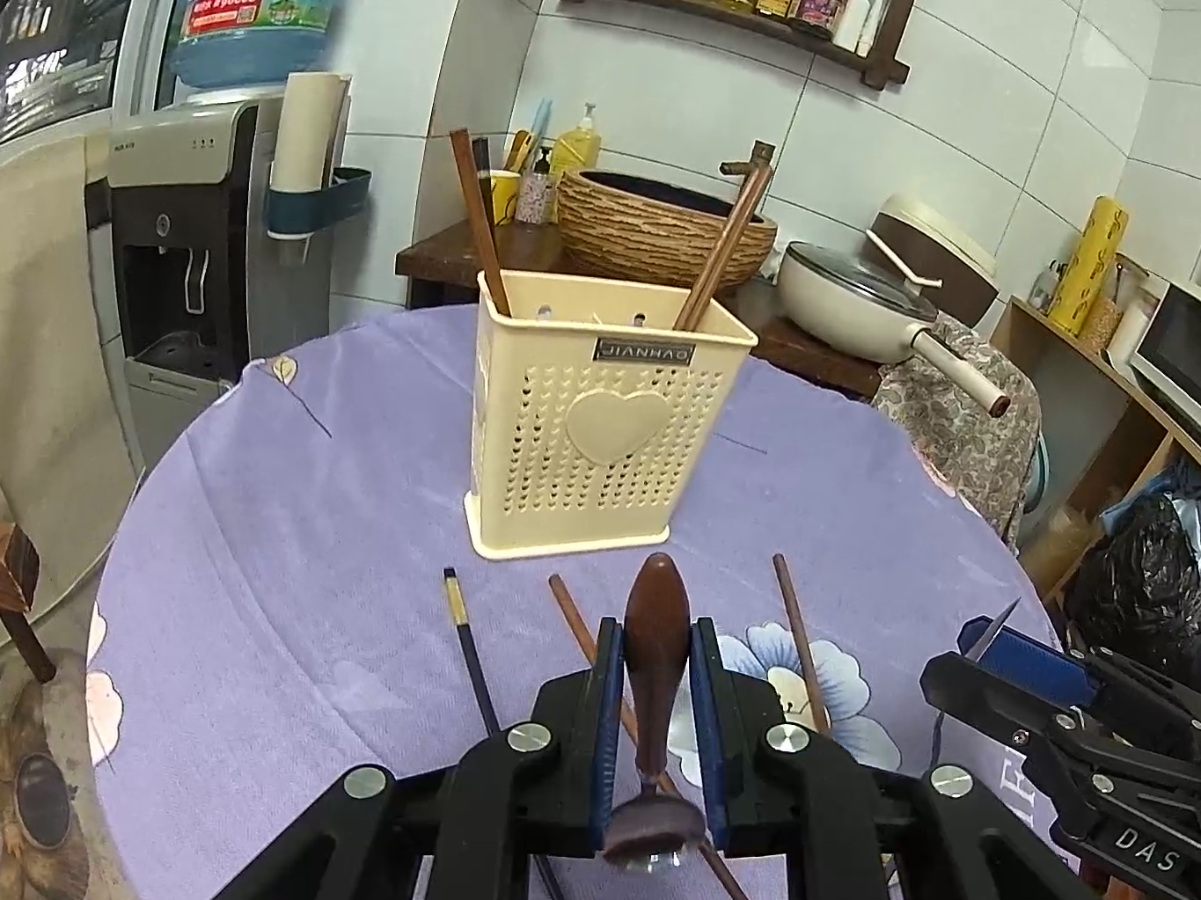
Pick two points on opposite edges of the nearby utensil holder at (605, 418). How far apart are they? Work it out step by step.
Real size ≈ 16.6 cm
Edge pixels: (602, 548), (619, 281)
Size in the image = √((619 − 602)² + (548 − 281)²) = 268 px
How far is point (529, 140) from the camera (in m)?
0.935
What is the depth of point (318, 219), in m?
0.559
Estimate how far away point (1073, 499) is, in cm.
100.9
